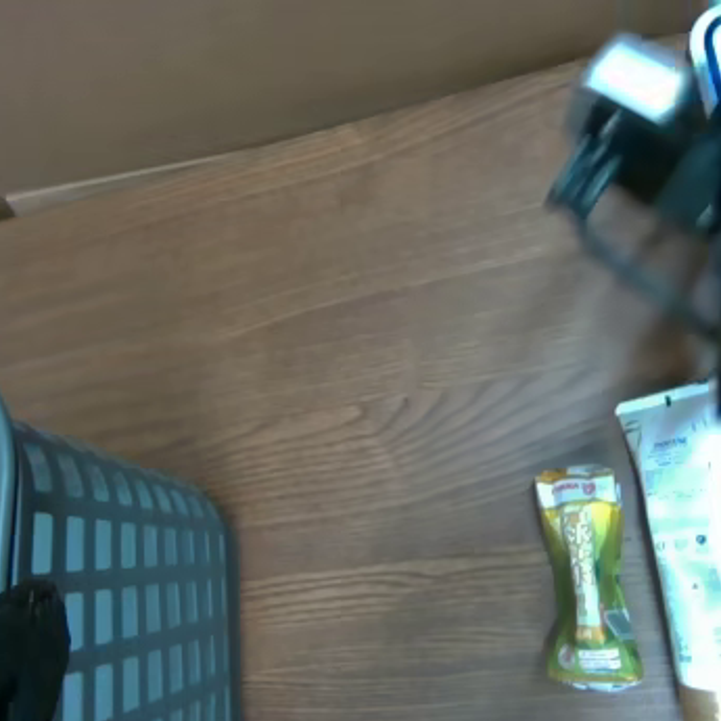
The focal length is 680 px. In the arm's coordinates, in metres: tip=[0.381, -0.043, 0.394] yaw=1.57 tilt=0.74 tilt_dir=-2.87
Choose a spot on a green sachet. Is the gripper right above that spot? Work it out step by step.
Green sachet: at (588, 582)
Going straight down, the gripper lands at: (541, 569)
Error right in the image ≈ 0.030 m
Error up in the image ≈ -0.006 m
Image right, in the arm's axes = (cos(yaw), sin(yaw)) = (cos(1.57), sin(1.57)) = (0.001, 1.000)
Image up, in the arm's axes = (-sin(yaw), cos(yaw)) = (-1.000, 0.001)
Move = error right × image right + error up × image up = 0.030 × (0.001, 1.000) + (-0.006) × (-1.000, 0.001) = (0.006, 0.030) m
Target = tip + move = (0.381, -0.043) + (0.006, 0.030) = (0.387, -0.013) m
Distance to move = √(0.006² + 0.030²) = 0.031 m
Lined up (within 0.02 m)? 0.031 ≥ 0.02, so no
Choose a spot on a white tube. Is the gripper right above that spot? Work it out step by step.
White tube: at (699, 565)
Going straight down, the gripper lands at: (541, 569)
Error right in the image ≈ 0.096 m
Error up in the image ≈ 0.004 m
Image right, in the arm's axes = (cos(yaw), sin(yaw)) = (cos(1.57), sin(1.57)) = (0.001, 1.000)
Image up, in the arm's axes = (-sin(yaw), cos(yaw)) = (-1.000, 0.001)
Move = error right × image right + error up × image up = 0.096 × (0.001, 1.000) + 0.004 × (-1.000, 0.001) = (-0.004, 0.096) m
Target = tip + move = (0.381, -0.043) + (-0.004, 0.096) = (0.377, 0.053) m
Distance to move = √((-0.004)² + 0.096²) = 0.096 m
Lined up (within 0.02 m)? 0.096 ≥ 0.02, so no
